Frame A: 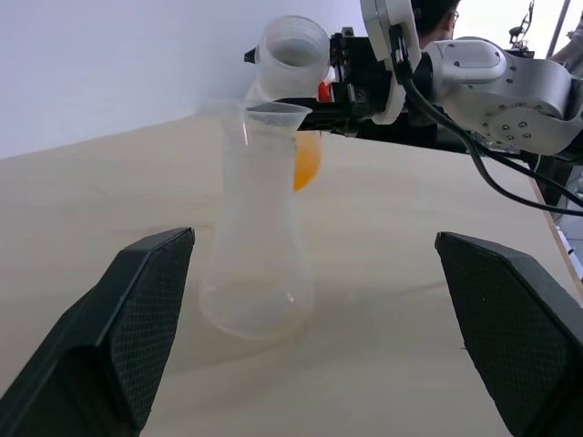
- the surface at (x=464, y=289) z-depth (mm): 88
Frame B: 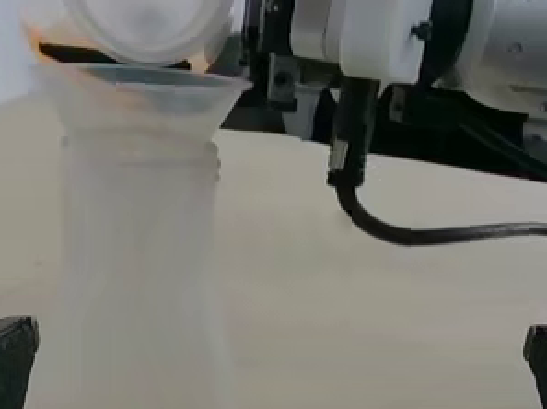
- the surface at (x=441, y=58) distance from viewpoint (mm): 250
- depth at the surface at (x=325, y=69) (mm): 235
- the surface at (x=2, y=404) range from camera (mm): 83
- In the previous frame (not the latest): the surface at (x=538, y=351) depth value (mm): 62
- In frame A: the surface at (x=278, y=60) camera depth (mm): 250
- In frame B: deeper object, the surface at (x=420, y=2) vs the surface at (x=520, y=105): surface at (x=520, y=105)
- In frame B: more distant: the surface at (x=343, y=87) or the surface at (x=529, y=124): surface at (x=529, y=124)
